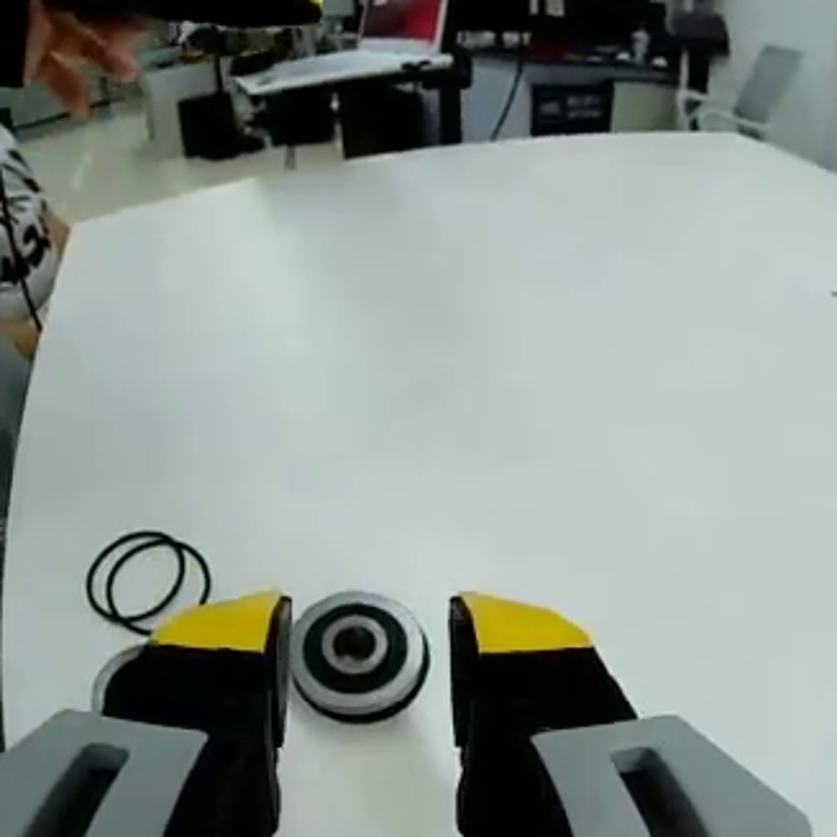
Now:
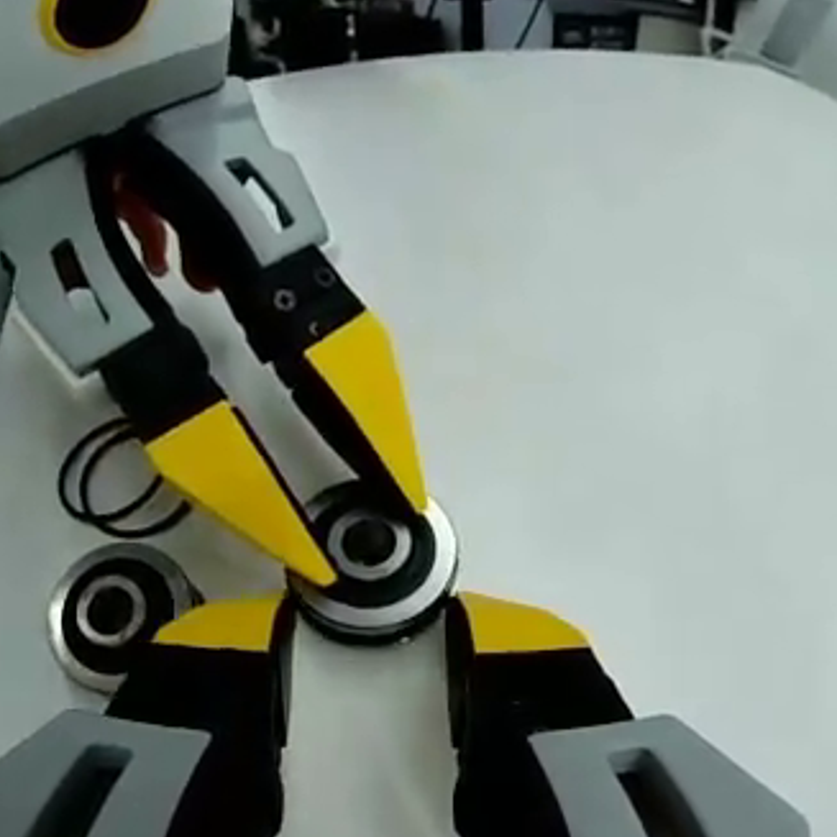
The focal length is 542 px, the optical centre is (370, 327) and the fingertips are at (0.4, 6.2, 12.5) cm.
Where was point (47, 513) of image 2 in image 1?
[79, 608]
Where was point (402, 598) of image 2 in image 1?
[386, 682]
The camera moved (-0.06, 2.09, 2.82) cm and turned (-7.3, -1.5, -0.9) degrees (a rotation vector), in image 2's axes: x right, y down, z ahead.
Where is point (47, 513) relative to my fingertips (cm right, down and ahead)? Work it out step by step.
Same point in image 1: (79, 608)
Lens distortion: too large to triangulate
Depth ~ 14.8 cm
Right of the camera ~ -10.6 cm
Down from the camera ~ 6.1 cm
Offset = (right, down, depth) - fingertips = (-10.6, 6.1, 14.8) - (0.4, 6.2, 12.5) = (-11.0, -0.1, 2.3) cm
Between the fingers? no
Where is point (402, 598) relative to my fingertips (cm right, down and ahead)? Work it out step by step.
Same point in image 1: (386, 682)
Lens distortion: too large to triangulate
Depth ~ 11.1 cm
Right of the camera ~ 0.7 cm
Down from the camera ~ 6.1 cm
Offset = (right, down, depth) - fingertips = (0.7, 6.1, 11.1) - (0.4, 6.2, 12.5) = (0.3, -0.1, -1.4) cm
Between the fingers? yes
